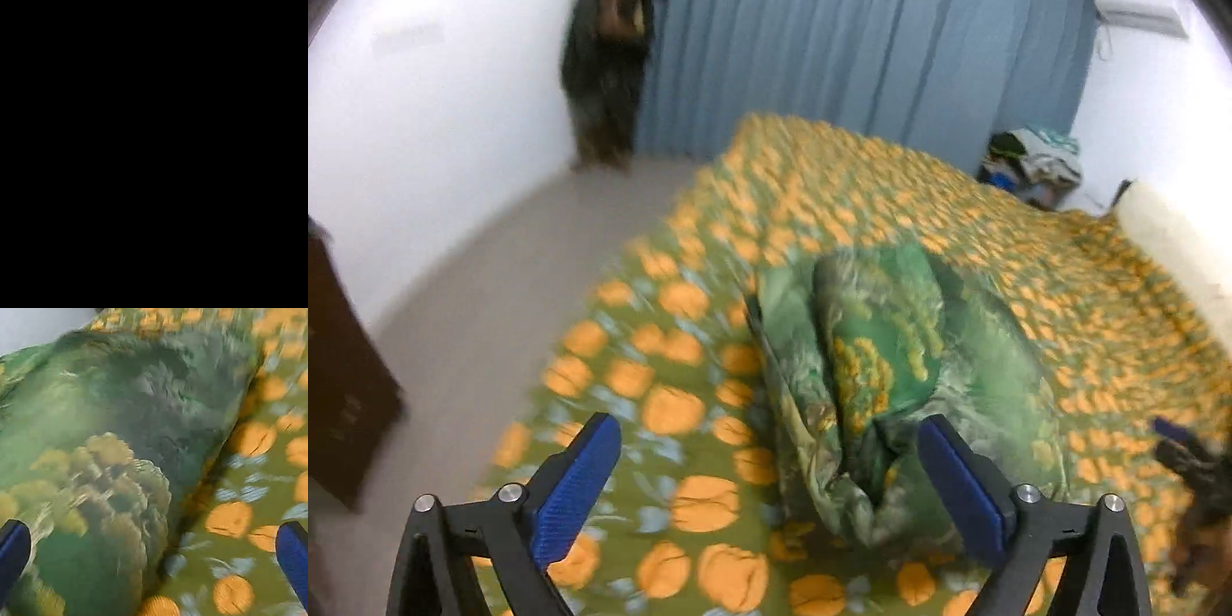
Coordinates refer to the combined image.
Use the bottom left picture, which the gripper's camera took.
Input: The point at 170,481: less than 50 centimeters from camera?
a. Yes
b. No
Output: a
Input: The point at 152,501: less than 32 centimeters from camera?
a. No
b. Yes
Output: b
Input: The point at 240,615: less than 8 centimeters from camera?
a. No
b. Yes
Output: a
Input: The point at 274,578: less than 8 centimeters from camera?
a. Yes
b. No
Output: b
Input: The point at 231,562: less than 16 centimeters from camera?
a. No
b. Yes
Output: a
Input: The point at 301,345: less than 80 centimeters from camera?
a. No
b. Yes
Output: b
